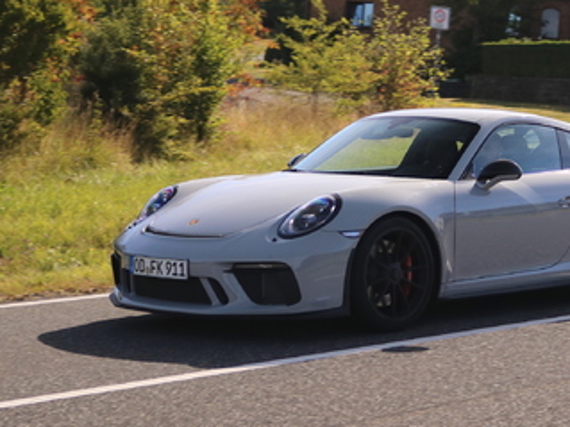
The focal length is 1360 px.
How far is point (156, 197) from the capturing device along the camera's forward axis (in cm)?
866

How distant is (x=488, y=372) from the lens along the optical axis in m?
6.85

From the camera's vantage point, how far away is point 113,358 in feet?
23.7

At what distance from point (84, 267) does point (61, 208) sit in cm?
191

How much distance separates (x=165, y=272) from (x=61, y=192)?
6.30 metres

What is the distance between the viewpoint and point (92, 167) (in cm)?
1707

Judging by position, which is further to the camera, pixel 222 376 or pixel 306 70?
pixel 306 70

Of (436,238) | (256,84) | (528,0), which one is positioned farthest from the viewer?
(528,0)

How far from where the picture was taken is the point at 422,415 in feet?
19.5

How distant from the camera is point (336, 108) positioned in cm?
2340

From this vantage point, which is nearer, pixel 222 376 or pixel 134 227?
pixel 222 376

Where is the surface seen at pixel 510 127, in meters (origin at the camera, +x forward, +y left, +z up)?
(8.90, -1.48, 0.56)

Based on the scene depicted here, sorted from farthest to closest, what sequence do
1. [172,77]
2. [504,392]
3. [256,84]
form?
[256,84], [172,77], [504,392]

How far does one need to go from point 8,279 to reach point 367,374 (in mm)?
4015

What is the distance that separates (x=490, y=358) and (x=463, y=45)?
42355 mm

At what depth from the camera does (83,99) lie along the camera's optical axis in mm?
20082

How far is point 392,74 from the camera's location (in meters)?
23.4

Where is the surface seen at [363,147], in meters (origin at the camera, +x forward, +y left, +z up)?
(8.87, -0.51, 0.43)

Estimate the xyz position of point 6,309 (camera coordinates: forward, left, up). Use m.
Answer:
(8.93, 1.79, -0.62)

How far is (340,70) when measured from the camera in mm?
23599

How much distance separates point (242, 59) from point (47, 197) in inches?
360

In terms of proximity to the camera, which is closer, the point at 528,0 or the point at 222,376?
the point at 222,376

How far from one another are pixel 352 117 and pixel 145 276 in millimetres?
15948
